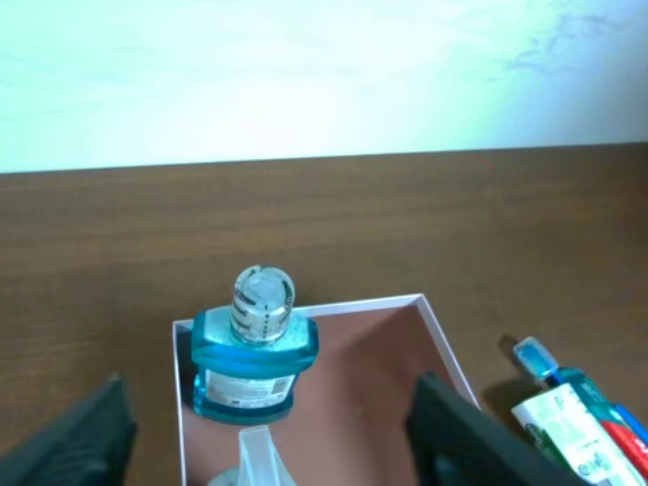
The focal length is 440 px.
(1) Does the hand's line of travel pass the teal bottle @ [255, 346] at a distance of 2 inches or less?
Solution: No
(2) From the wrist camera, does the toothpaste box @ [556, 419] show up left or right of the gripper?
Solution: Right
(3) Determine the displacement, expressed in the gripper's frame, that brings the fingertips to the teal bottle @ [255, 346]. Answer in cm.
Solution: 1.0 centimetres to the left, then 9.1 centimetres down, then 12.9 centimetres forward
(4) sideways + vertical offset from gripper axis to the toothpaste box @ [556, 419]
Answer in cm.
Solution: 23.3 centimetres to the right, then 21.4 centimetres down
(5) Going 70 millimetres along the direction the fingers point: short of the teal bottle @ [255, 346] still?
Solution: Yes
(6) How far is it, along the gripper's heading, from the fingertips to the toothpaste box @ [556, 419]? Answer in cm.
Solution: 18.6 centimetres
